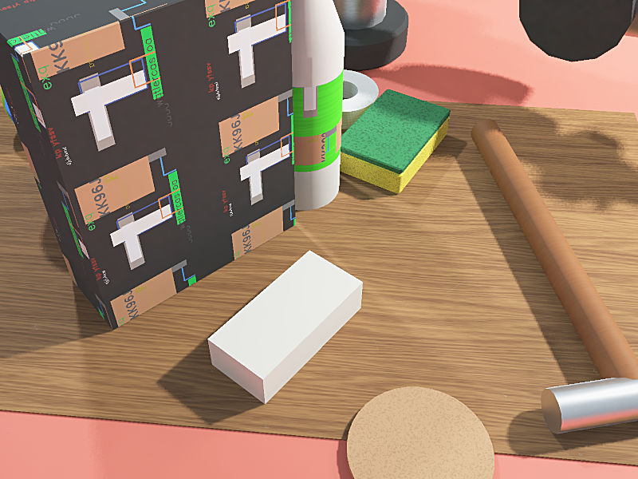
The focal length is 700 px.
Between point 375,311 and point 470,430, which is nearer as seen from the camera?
point 470,430

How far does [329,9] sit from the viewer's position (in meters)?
0.46

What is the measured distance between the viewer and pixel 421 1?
0.82 m

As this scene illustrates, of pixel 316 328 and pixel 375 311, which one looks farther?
pixel 375 311

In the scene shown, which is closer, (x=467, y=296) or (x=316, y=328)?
(x=316, y=328)

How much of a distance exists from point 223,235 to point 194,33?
15.7cm

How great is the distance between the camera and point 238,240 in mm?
510

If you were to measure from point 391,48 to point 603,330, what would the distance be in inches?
14.77

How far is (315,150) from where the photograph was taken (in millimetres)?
519

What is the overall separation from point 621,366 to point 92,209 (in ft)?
1.09

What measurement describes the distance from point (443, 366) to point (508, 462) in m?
0.07

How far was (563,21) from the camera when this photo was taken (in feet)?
1.87

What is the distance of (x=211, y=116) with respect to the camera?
424mm

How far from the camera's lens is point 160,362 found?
45.6 centimetres

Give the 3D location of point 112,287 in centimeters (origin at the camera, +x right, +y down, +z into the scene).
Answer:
(-13.4, 3.1, 44.9)

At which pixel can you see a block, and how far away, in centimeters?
(285, 325), 44.4 centimeters

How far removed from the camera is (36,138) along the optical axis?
0.38m

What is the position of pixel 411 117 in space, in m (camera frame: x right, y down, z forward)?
(0.080, -0.105, 0.603)

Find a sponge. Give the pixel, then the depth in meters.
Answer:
(392, 140), 0.581 meters
